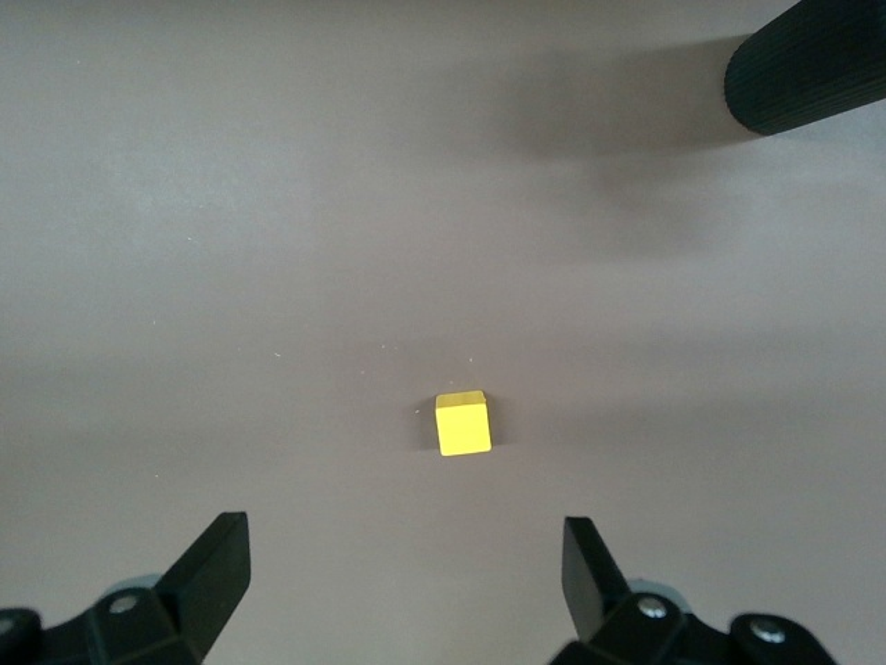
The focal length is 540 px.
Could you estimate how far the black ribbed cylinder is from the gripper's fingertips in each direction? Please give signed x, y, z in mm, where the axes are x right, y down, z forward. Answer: (276, -254, 220)
